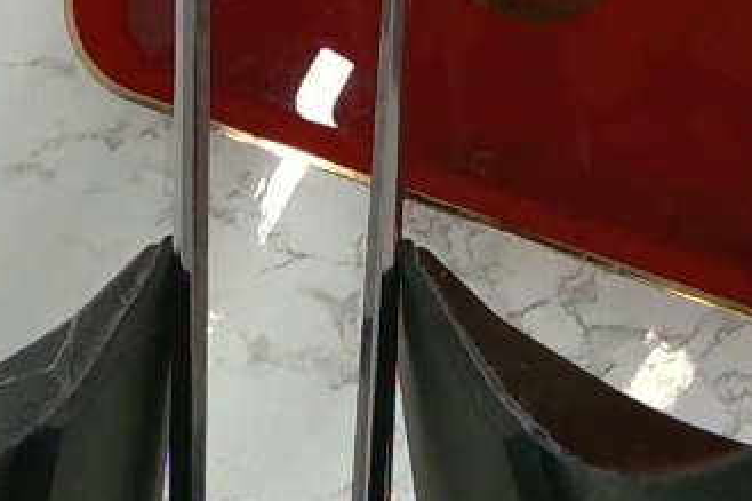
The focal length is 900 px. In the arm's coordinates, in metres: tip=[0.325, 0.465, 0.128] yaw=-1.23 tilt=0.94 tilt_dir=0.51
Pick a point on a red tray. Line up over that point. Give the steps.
Red tray: pixel (737, 74)
Going straight down, the gripper lands at: (373, 237)
Error right in the picture: about 0.096 m
Error up in the picture: about 0.042 m
Picture right, in the arm's axes = (cos(yaw), sin(yaw)) = (cos(-1.23), sin(-1.23)) = (0.334, -0.942)
Picture up, in the arm's axes = (-sin(yaw), cos(yaw)) = (0.942, 0.334)
Move = error right * picture right + error up * picture up = 0.096 * (0.334, -0.942) + 0.042 * (0.942, 0.334) = (0.072, -0.076) m
New position = tip + move = (0.325, 0.465) + (0.072, -0.076) = (0.397, 0.389) m
Length of the move = sqrt(0.072^2 + (-0.076)^2) = 0.105 m
Lined up before the move (within 0.02 m)? 0.105 >= 0.02, so no
